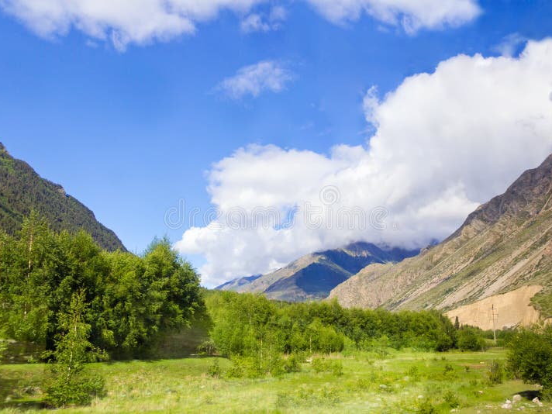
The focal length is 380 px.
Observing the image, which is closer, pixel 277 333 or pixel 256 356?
pixel 256 356

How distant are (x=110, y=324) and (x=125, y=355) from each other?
7.78m

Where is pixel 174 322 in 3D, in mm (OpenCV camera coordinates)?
(-16707, 19016, 61748)

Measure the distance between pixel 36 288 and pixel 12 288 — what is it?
11.4 feet

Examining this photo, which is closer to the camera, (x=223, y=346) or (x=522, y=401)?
(x=522, y=401)

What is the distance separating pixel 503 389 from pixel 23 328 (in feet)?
162

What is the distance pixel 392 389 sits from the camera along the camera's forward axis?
38.5 meters

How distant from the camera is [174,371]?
46904mm

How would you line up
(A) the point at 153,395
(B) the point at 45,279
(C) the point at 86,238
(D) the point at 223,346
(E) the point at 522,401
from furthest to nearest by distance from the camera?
1. (D) the point at 223,346
2. (C) the point at 86,238
3. (B) the point at 45,279
4. (A) the point at 153,395
5. (E) the point at 522,401

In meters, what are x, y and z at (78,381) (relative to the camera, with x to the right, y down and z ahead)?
(-15.63, 13.80, 29.95)

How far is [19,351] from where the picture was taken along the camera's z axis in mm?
41727

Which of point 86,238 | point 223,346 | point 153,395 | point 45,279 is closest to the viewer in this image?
point 153,395

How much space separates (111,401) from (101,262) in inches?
1010

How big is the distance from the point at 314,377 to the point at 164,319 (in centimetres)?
2611

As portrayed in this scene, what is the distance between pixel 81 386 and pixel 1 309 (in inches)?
839

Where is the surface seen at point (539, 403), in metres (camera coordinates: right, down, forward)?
(19.20, 14.34, 27.08)

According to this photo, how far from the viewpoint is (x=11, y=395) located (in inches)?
1191

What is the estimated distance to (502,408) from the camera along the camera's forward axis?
2664cm

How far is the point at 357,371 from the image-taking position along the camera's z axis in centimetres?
5791

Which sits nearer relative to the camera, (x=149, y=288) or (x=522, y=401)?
(x=522, y=401)

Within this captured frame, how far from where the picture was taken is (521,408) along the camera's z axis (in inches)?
1022

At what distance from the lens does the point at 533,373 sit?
1272 inches

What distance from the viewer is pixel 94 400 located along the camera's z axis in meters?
30.3
